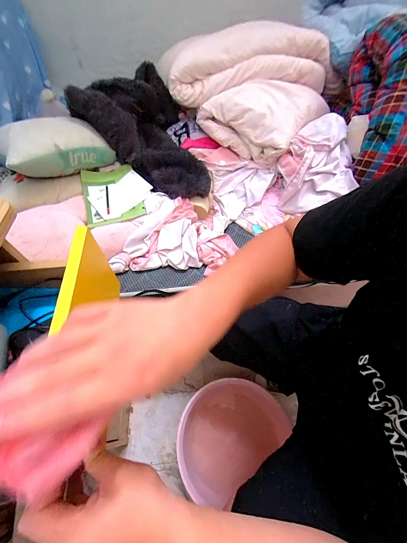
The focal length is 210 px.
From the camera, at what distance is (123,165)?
0.77m

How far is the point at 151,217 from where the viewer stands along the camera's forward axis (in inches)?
26.84

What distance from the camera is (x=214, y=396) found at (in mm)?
692

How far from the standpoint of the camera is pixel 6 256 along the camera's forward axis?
1.027 ft

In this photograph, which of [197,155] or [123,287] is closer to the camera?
[123,287]

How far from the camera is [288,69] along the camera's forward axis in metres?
0.80

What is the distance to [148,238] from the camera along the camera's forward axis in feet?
2.20

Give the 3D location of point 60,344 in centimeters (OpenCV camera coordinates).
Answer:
(-12.0, 6.2, 16.7)

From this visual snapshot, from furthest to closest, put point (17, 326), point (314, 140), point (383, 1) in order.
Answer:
point (383, 1)
point (314, 140)
point (17, 326)

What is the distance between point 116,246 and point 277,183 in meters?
0.61

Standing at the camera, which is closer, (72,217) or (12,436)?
(12,436)

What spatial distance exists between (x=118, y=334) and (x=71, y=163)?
2.409 ft

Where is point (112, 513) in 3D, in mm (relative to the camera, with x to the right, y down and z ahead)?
(-84, 223, 171)

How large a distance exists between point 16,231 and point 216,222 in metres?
0.55

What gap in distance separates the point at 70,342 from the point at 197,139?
868 mm

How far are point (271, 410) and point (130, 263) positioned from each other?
2.139 feet

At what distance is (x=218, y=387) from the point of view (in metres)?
0.70

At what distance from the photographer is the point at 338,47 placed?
0.82 m

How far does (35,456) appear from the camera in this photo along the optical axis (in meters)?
0.13

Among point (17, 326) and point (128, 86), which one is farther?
point (128, 86)

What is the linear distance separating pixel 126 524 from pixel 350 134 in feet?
3.39

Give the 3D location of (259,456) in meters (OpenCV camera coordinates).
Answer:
(0.167, 0.561, 0.594)

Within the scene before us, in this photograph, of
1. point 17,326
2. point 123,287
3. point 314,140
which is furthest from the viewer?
point 314,140
